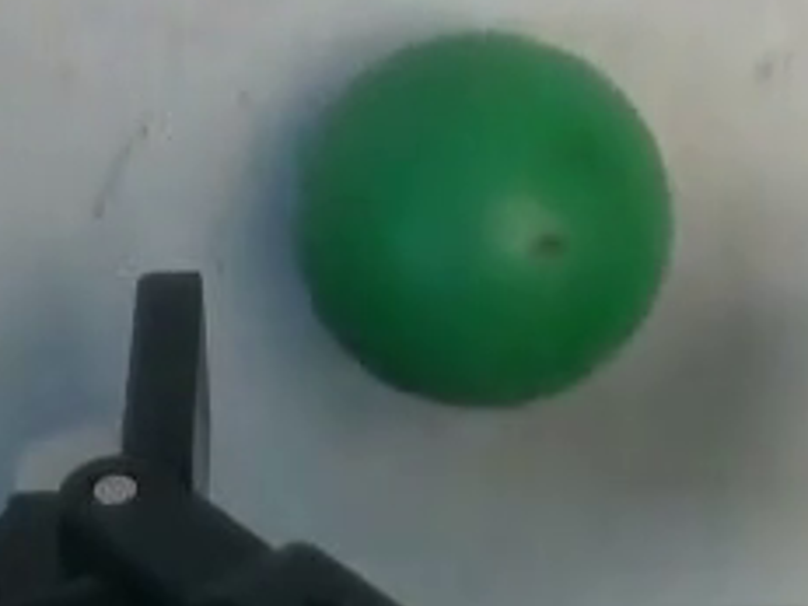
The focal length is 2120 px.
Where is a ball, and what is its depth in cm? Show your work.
Location: (484, 215)
Endpoints: (295, 217), (673, 217)
Apparent size = 673 - 295 = 378 px
True size ≈ 4.3 cm
Depth = focal length · true size / apparent size = 2120 · 4.3 / 378 = 24.1 cm
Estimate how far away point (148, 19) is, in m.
0.254
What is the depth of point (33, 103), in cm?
26.0
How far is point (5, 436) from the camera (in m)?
0.287
